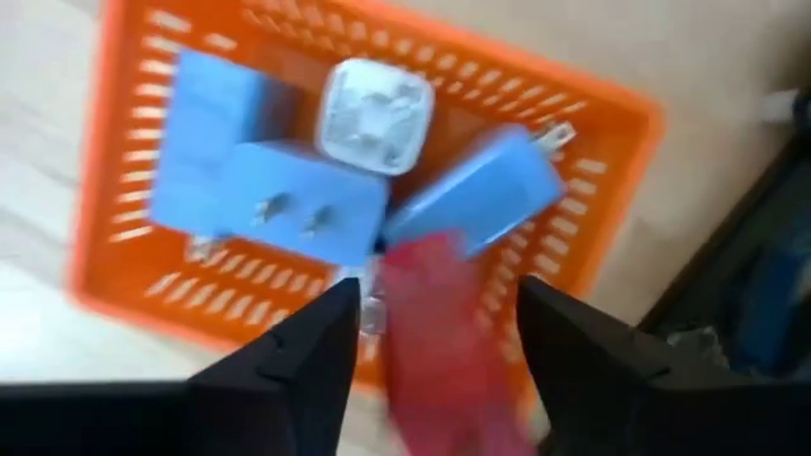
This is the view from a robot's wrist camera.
**Using the camera on the wrist, should the hand be nudged up or down to point right at the orange slotted plastic tray near x=608, y=190? Reply in plain English.**
For pointing at the orange slotted plastic tray near x=608, y=190, the required shift in the wrist image is up.

**On which side, left or right, of the fingers is the orange slotted plastic tray near x=608, y=190? Reply in plain English.**
To grasp the orange slotted plastic tray near x=608, y=190, the jaws have to slide right.

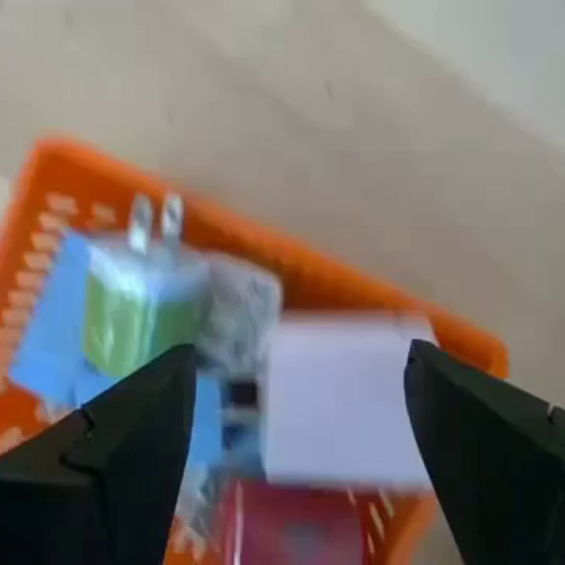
**Using the camera on the wrist, should the hand be nudged up or down to point right at the pale blurred block near x=338, y=391? Reply in plain English.**
For pointing at the pale blurred block near x=338, y=391, the required shift in the wrist image is down.

**On which side, left or right, of the fingers is the orange bin near x=8, y=320? Reply in plain English.**
To grasp the orange bin near x=8, y=320, the jaws have to slide left.

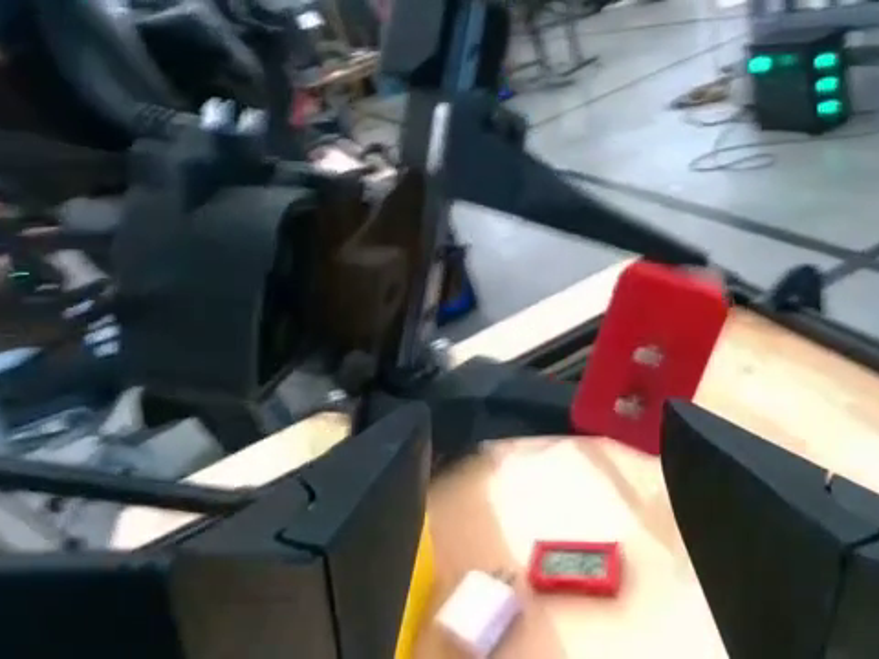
**On which side, left or right, of the fingers is the red block near x=647, y=354? Reply in plain English.**
To grasp the red block near x=647, y=354, the jaws have to slide right.

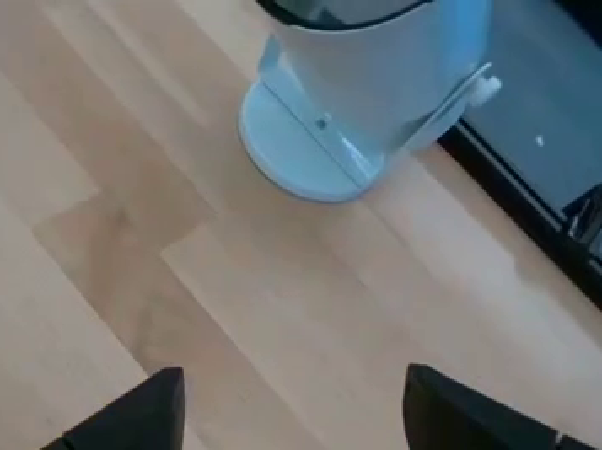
**On which side, left or right, of the fingers is the white roll near x=361, y=75? Reply in plain English.**
To grasp the white roll near x=361, y=75, the jaws have to slide right.

